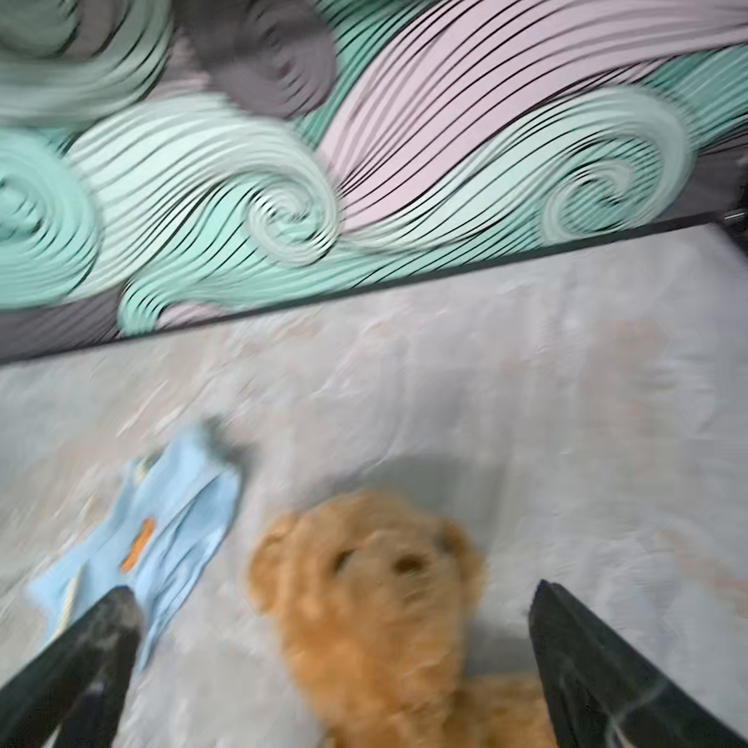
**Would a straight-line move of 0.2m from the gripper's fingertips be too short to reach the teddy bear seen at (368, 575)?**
no

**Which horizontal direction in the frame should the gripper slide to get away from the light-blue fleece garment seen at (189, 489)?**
right

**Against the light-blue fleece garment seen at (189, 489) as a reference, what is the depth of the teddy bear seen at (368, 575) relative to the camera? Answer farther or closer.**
closer

